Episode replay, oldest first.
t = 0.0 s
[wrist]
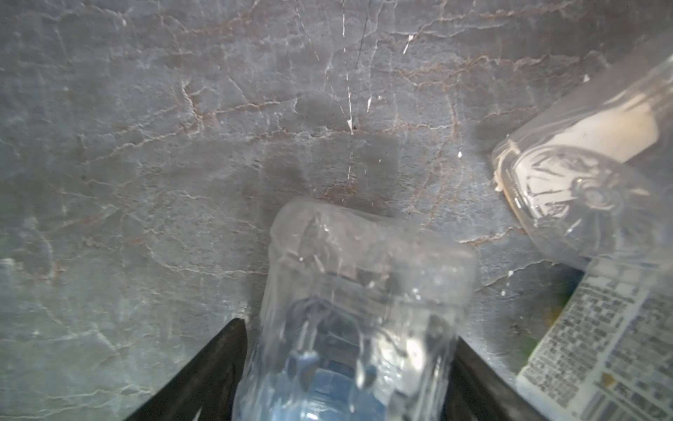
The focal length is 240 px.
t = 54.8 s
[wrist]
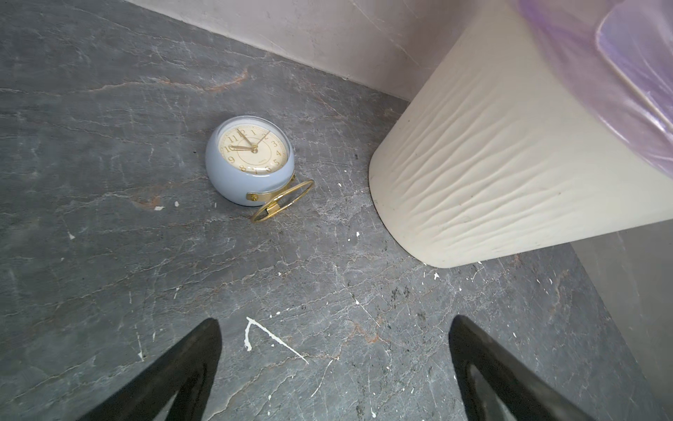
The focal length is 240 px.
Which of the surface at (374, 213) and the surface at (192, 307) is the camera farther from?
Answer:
the surface at (374, 213)
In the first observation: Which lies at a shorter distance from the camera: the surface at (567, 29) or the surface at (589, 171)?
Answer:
the surface at (589, 171)
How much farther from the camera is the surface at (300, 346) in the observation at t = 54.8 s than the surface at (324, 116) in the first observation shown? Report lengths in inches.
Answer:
4.5 in
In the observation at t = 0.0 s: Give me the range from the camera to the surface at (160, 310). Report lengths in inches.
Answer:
4.2 in
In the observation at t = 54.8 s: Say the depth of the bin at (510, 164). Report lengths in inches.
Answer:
7.6 in
